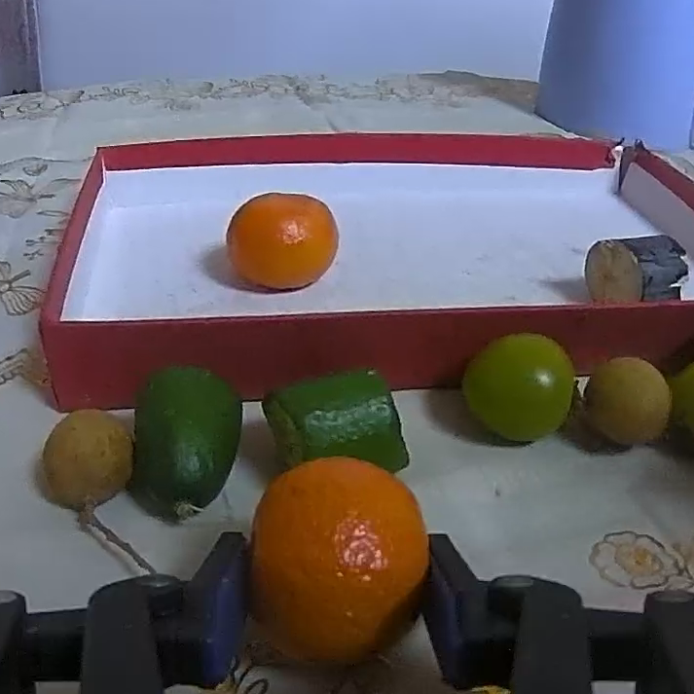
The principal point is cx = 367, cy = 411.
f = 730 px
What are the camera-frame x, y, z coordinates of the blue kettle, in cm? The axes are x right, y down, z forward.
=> (23.9, -25.2, 53.3)
